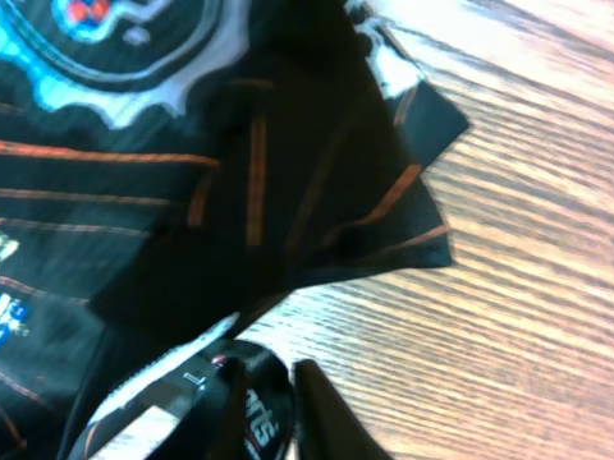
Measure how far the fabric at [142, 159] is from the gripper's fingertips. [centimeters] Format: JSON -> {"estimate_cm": 6}
